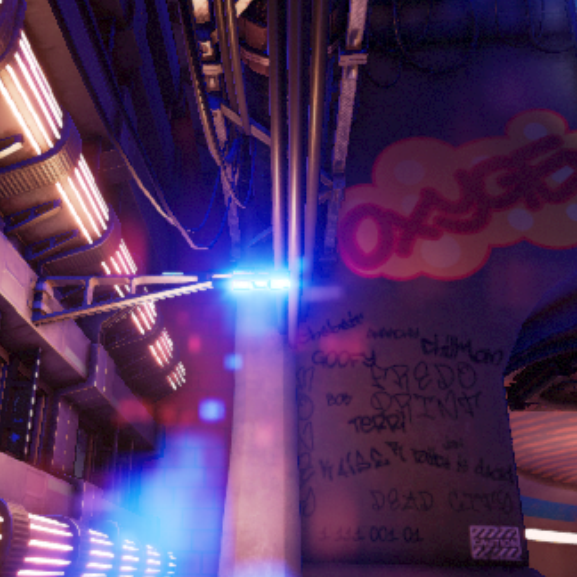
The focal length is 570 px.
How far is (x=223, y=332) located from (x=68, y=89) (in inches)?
284

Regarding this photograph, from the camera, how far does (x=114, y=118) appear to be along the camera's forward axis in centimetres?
1115

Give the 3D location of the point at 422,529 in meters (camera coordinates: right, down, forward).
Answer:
(2.60, 4.73, 10.83)

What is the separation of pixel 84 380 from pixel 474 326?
8.40 metres

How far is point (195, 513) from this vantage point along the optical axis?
12.8 metres

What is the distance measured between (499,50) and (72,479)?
15089 mm

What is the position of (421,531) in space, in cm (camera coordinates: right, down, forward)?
(256, 477, 1081)

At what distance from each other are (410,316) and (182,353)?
19.1 ft

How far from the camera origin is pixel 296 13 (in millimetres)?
5373

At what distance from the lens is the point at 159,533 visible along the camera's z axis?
12.5 metres

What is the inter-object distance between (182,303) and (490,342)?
305 inches

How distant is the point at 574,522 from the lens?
4479 cm

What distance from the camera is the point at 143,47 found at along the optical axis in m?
13.3

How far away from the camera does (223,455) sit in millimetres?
13478

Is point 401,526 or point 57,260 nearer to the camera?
point 57,260

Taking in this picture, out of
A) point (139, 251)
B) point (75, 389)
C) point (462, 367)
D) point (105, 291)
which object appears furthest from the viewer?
point (139, 251)

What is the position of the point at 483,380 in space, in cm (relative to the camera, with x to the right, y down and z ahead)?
(402, 202, 1233)

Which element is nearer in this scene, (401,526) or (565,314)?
(401,526)

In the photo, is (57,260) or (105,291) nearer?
(57,260)

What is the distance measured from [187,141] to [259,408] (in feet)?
35.1

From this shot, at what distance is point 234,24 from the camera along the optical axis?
21.6 ft

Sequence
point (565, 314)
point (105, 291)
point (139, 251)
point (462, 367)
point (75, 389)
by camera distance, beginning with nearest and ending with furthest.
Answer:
point (75, 389), point (105, 291), point (462, 367), point (139, 251), point (565, 314)

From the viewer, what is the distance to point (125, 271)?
31.0ft
